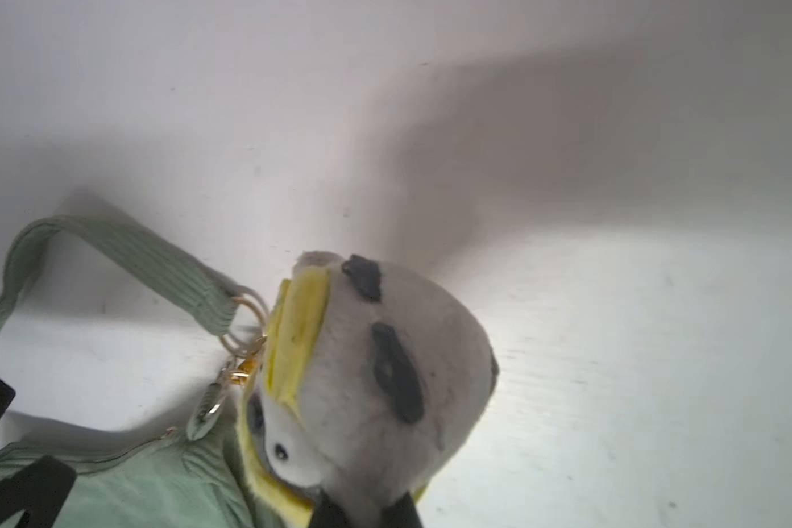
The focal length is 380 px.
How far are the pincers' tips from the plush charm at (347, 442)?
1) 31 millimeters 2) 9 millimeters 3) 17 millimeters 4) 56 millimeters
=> 1
